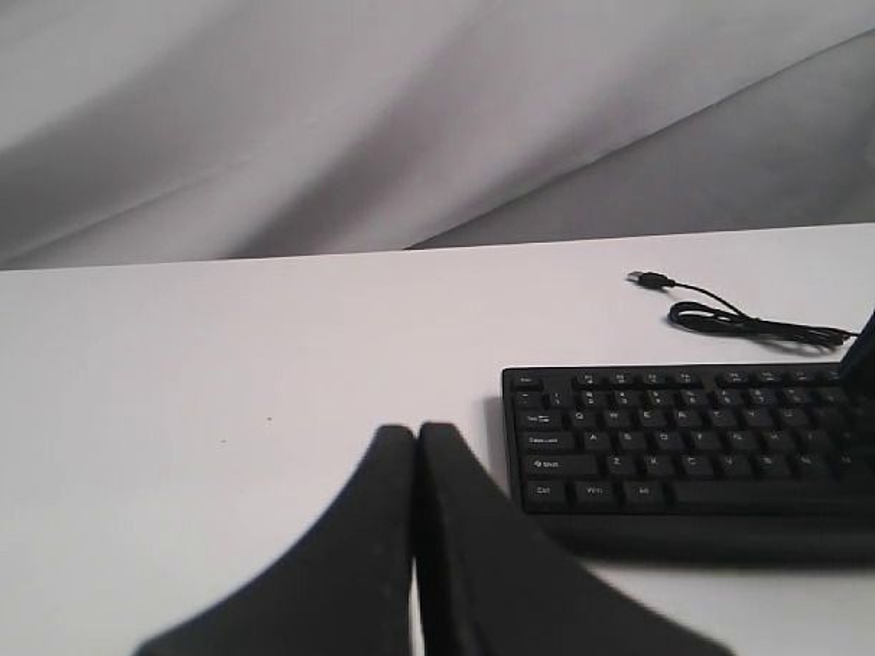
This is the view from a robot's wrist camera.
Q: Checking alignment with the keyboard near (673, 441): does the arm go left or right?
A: right
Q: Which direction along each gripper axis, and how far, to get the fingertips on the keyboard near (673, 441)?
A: Right 13.4 centimeters, then down 11.9 centimeters, then forward 22.2 centimeters
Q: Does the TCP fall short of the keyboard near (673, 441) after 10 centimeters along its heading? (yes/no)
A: Yes
